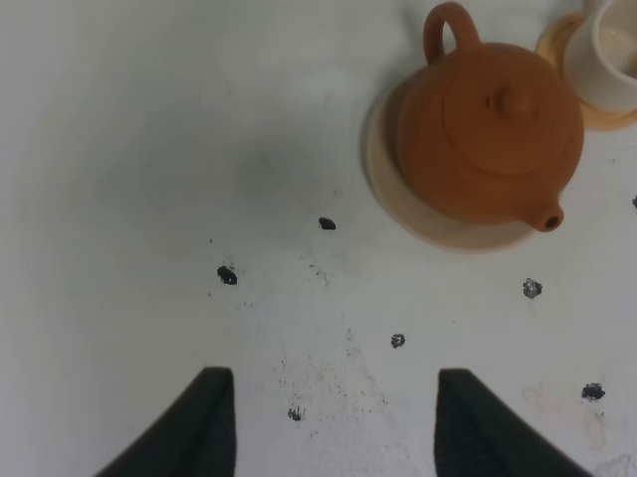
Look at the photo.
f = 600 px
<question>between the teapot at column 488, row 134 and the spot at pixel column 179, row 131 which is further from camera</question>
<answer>The spot at pixel column 179, row 131 lies farther out.</answer>
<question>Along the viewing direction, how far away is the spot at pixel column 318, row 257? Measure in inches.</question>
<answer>About 12.8 inches from the camera.</answer>
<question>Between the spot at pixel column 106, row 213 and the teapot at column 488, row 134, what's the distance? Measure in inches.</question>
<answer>It comes to 7.8 inches.</answer>
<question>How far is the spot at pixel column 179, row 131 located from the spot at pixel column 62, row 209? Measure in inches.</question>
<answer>Estimated: 2.9 inches.</answer>
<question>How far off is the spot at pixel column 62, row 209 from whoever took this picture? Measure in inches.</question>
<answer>Close to 12.6 inches.</answer>
